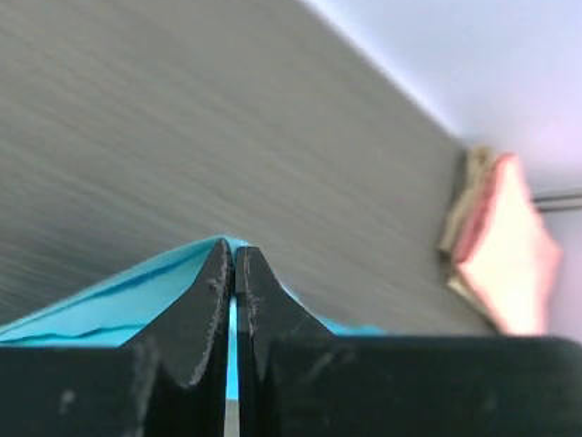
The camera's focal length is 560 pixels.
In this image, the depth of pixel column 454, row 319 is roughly 81 centimetres.
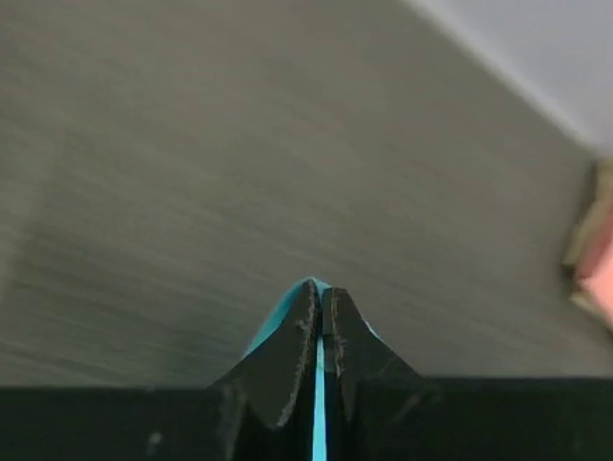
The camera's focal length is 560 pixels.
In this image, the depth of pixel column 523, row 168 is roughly 71 centimetres.
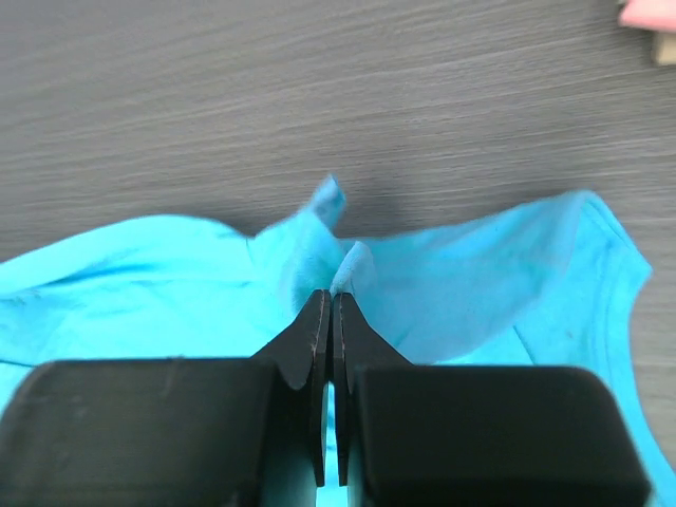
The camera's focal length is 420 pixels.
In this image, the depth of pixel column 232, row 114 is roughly 37 centimetres.
